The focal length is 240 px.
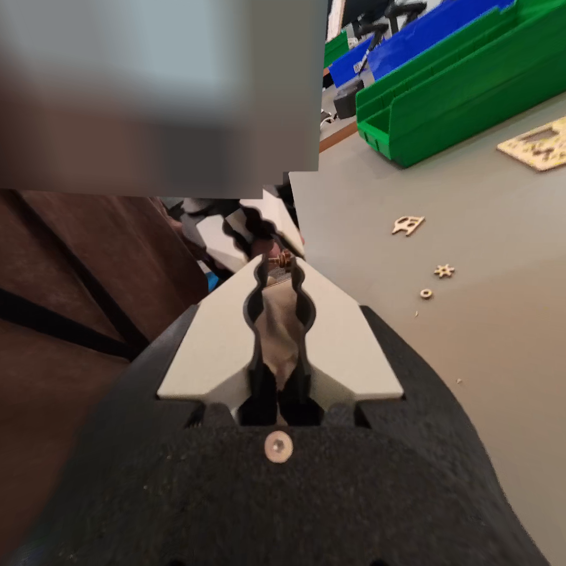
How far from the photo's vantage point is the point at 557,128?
0.28m

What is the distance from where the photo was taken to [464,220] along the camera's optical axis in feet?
0.83

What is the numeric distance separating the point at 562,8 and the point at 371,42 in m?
1.17

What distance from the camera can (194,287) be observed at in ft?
1.01

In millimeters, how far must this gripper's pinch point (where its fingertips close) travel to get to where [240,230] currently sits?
111

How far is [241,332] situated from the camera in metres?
0.08

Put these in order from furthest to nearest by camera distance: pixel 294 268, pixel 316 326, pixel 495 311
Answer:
pixel 495 311 → pixel 294 268 → pixel 316 326

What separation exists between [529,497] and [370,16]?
422.5cm

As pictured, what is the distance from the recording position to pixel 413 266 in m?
0.24

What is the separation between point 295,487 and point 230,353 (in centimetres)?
3.9

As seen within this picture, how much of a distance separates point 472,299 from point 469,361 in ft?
0.18

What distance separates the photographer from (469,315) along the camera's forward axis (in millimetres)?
186

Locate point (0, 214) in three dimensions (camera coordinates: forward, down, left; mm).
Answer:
(153, -44, 181)

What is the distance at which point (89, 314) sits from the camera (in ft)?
0.59

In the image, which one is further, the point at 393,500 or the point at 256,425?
the point at 256,425

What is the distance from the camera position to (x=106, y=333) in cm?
18.8

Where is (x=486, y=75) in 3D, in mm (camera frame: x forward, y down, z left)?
(305, -266, -261)

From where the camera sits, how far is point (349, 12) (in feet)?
8.88

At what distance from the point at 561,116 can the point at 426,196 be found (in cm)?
18.1

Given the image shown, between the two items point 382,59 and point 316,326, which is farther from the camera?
point 382,59

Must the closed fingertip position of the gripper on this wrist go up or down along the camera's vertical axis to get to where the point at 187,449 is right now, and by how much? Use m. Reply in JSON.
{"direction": "down", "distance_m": 0.050}

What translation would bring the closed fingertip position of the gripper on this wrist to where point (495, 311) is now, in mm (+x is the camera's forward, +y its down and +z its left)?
(27, 36, -161)

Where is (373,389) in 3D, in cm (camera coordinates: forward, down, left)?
(6.4, 2.9, -2.5)

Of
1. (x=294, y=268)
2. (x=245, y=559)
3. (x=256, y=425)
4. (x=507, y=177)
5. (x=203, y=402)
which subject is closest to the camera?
(x=245, y=559)

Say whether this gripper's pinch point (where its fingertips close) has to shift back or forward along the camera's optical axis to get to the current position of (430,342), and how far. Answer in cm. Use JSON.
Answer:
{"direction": "forward", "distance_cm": 3.4}

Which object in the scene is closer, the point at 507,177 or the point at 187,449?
the point at 187,449

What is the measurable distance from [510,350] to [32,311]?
306 mm
